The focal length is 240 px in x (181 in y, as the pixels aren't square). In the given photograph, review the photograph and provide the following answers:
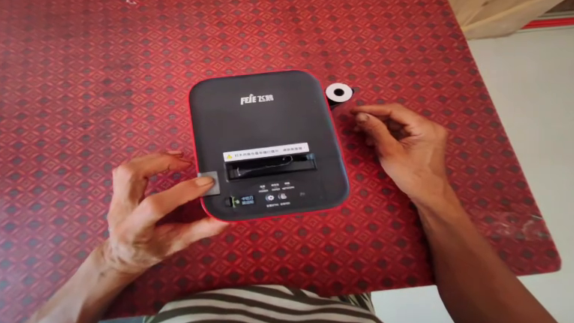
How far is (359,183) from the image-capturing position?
0.33m

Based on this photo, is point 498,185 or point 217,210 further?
point 498,185

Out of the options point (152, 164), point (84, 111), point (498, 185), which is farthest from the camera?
point (498, 185)

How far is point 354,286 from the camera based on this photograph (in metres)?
0.33

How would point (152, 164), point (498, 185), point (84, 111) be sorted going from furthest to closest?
point (498, 185), point (84, 111), point (152, 164)

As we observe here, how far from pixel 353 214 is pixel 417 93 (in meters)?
0.22

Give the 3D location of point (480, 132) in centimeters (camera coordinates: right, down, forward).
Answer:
(24.7, -5.5, 35.3)

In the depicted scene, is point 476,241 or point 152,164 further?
point 476,241

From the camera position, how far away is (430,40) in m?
0.34

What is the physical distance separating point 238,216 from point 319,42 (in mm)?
308

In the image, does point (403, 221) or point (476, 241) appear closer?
point (476, 241)

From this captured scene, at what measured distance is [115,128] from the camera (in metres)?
0.27

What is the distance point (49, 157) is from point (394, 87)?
0.46 m

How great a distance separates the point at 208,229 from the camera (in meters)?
0.22

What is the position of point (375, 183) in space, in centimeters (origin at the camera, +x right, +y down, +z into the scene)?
(10.4, 3.1, 32.9)

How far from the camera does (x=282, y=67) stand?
0.30 meters

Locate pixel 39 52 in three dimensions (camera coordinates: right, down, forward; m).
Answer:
(-0.337, -0.192, 0.247)

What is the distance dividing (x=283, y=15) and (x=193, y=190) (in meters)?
0.33

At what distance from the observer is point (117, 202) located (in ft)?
0.63

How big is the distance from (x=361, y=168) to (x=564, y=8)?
6.621ft

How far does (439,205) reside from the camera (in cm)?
28.2

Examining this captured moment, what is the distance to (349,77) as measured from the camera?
320 mm

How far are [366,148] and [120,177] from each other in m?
0.27
